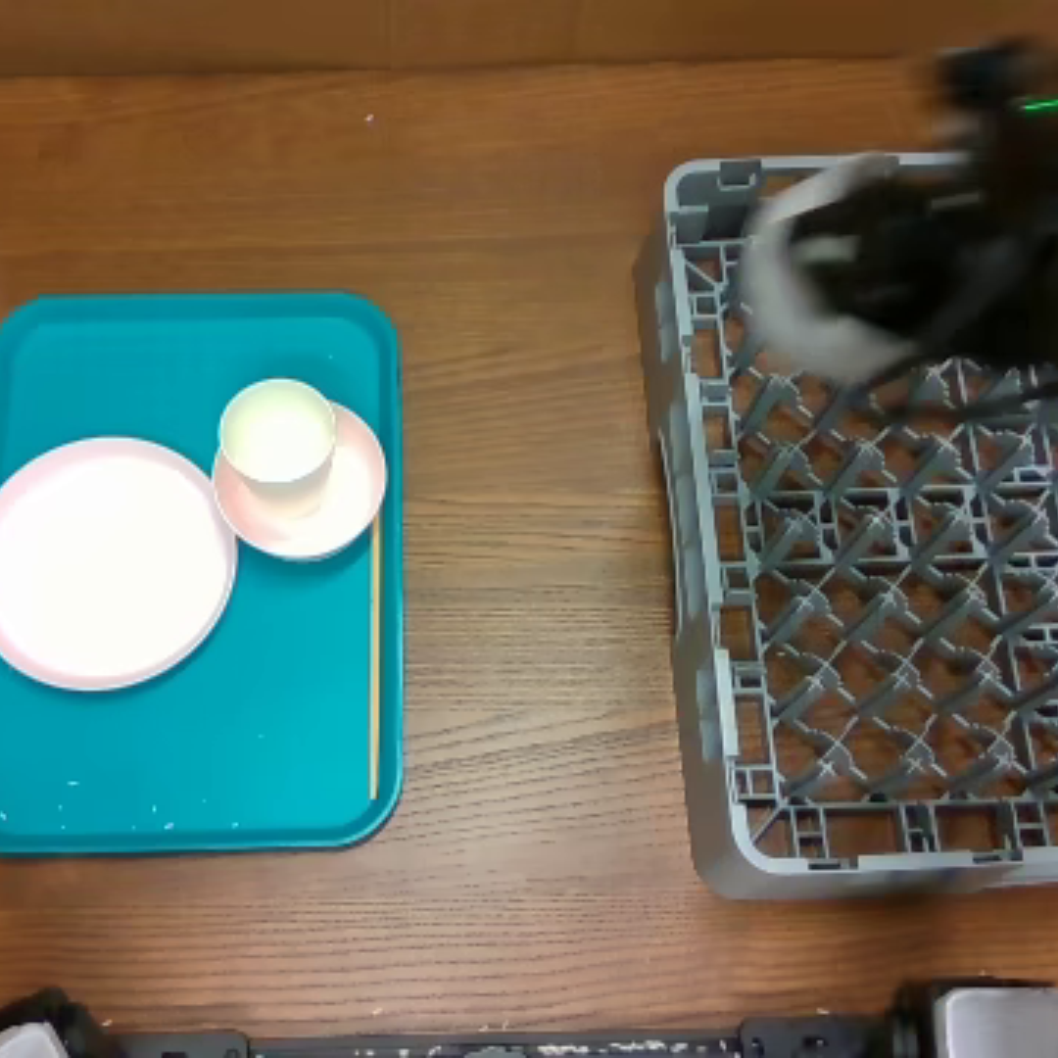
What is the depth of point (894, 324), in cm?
58.6
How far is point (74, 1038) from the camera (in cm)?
69.6
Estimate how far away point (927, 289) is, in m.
0.573
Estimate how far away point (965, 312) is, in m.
0.560
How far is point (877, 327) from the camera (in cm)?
58.1
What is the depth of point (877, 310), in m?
0.577
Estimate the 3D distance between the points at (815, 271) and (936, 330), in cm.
8.1
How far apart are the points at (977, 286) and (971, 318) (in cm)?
1.4
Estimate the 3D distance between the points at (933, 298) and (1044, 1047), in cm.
32.3
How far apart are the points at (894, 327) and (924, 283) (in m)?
0.023
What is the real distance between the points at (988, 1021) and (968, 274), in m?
0.346
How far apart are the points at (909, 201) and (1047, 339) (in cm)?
8.3
